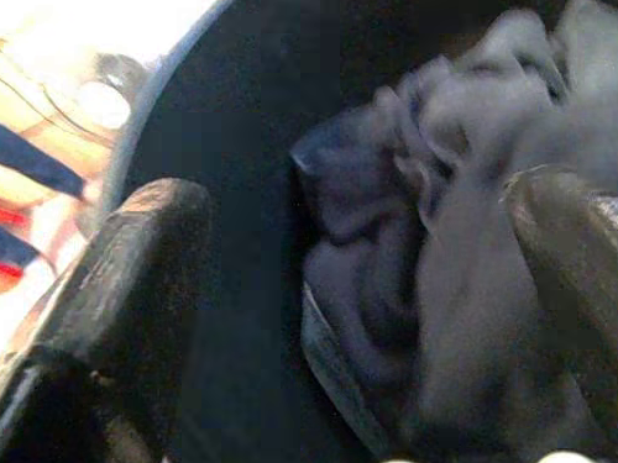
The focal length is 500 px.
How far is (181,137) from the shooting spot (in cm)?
23.2

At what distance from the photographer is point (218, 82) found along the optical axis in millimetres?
242

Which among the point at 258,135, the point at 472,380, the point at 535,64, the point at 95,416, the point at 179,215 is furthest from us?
the point at 258,135

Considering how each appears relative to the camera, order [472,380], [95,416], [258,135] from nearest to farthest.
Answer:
[95,416] < [472,380] < [258,135]

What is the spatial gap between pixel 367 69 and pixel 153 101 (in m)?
0.125

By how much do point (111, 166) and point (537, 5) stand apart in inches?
8.86

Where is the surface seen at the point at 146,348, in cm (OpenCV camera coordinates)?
(-2.0, 1.5, 6.5)

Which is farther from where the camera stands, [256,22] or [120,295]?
[256,22]

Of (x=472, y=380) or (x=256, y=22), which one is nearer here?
(x=472, y=380)

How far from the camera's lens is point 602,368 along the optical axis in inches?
2.76

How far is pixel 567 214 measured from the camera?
3.07 inches

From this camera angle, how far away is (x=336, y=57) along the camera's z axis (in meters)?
0.273

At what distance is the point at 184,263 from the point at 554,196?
2.47 inches

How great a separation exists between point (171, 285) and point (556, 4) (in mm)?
260

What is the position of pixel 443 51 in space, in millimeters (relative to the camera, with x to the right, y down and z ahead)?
(77, -104, 276)

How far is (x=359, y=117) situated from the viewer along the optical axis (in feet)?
0.924

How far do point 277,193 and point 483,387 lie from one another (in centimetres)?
18.3

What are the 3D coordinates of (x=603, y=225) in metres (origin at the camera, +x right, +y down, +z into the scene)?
(0.043, -0.001, 0.070)

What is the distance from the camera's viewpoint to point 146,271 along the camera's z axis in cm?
6.9

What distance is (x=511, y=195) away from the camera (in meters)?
0.098

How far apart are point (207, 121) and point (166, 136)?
0.025 metres

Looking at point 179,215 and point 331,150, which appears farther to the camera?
point 331,150

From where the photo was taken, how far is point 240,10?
0.233 metres
